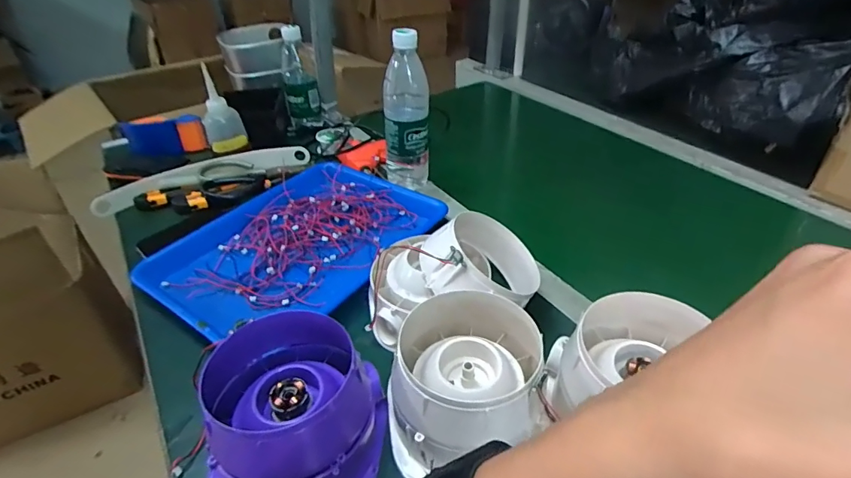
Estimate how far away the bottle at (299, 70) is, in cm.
87.9
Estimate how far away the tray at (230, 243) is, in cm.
61.4
